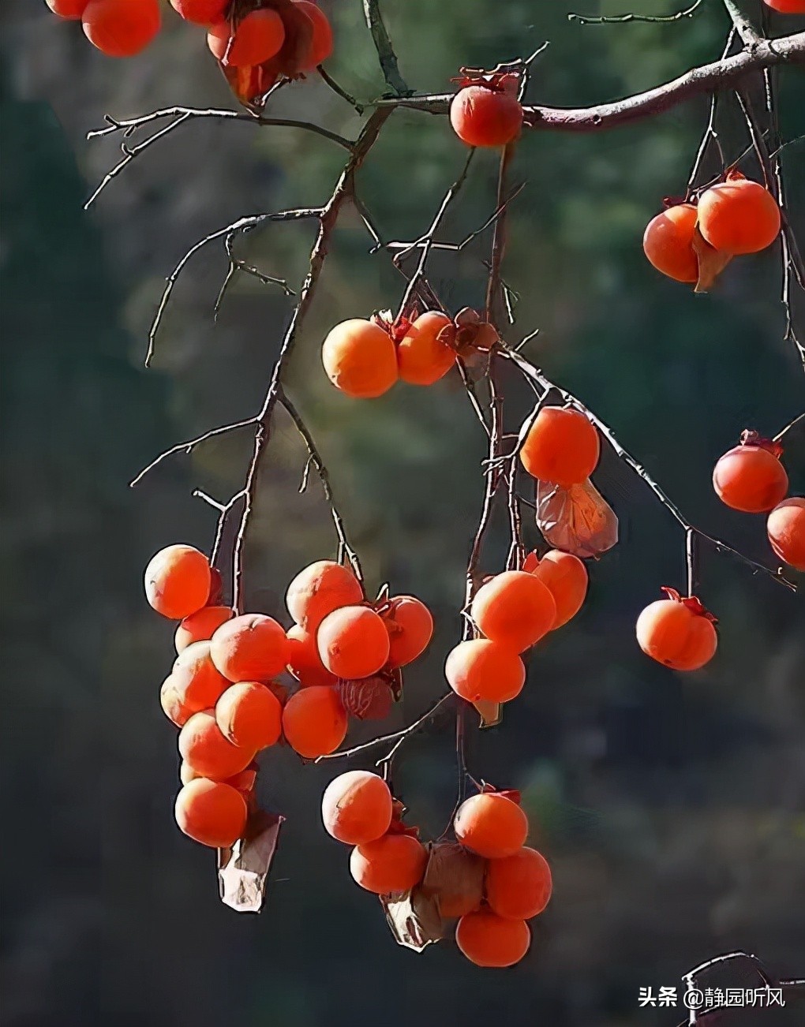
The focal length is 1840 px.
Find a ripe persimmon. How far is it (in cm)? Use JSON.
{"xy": [738, 216], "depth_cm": 111.1}
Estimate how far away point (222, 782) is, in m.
1.159
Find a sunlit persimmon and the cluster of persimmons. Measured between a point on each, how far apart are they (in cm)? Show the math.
Sunlit persimmon: at (514, 609), depth ≈ 106.7 cm
Cluster of persimmons: at (464, 875), depth ≈ 111.7 cm
Offset across the image ≈ 16.7 cm
Depth offset = 111.7 - 106.7 = 5.0 cm
Distance = √(offset across the image² + depth offset²) = √(16.7² + 5.0²) = 17.4 cm
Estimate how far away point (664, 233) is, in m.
1.166
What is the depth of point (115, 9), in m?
1.121
